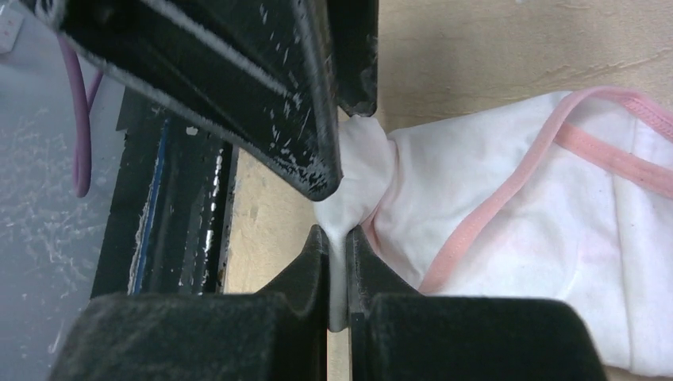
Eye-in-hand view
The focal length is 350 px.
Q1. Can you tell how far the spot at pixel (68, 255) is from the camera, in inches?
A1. 11.0 inches

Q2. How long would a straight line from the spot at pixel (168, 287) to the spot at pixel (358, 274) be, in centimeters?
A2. 18.0 centimeters

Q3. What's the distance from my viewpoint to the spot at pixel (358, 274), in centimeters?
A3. 9.1 centimeters

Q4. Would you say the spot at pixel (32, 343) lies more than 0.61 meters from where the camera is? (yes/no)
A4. no

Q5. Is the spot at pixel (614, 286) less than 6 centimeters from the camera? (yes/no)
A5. no

